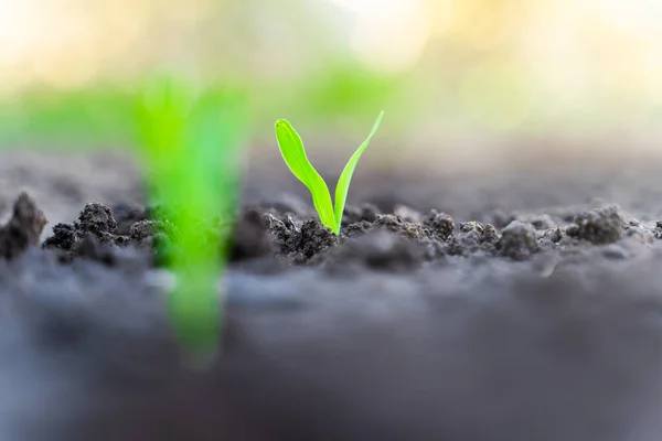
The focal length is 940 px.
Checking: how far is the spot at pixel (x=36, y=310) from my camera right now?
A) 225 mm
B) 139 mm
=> A) 225 mm
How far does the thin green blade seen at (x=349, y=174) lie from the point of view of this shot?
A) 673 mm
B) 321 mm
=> B) 321 mm
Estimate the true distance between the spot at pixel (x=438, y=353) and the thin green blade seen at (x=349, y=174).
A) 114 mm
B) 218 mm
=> A) 114 mm
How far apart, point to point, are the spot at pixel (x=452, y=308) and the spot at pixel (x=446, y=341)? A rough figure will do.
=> 10 mm.
